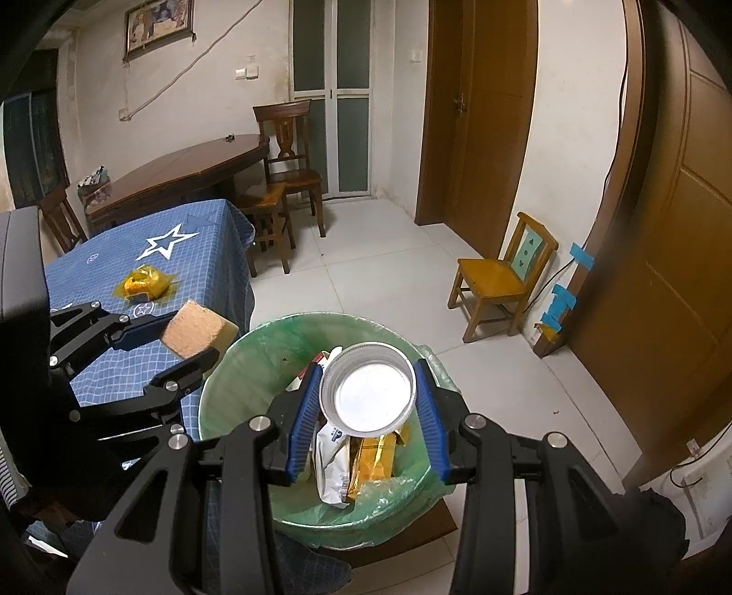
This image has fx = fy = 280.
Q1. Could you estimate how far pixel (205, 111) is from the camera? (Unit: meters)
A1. Looks like 1.44 m.

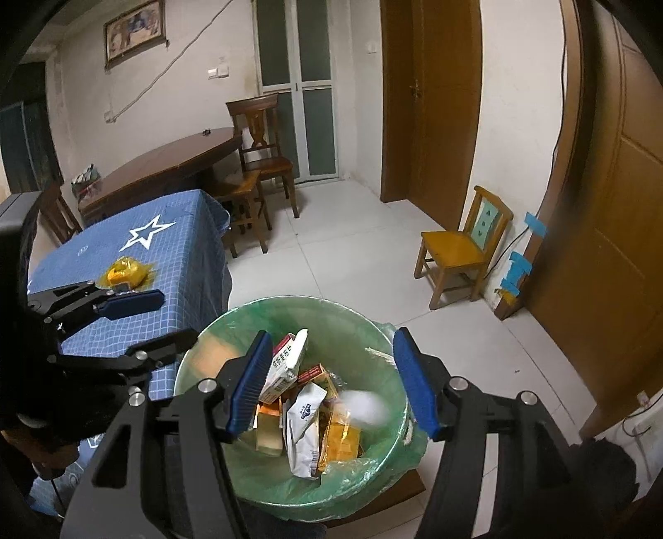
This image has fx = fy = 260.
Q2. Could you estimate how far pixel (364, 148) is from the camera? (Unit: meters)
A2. Looks like 2.02 m.

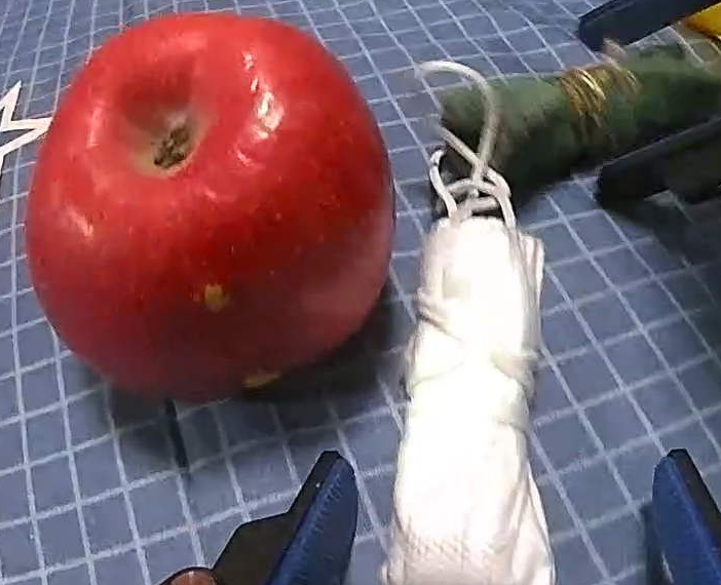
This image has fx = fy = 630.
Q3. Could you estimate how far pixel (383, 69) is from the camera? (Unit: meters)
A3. Looks like 0.21 m.

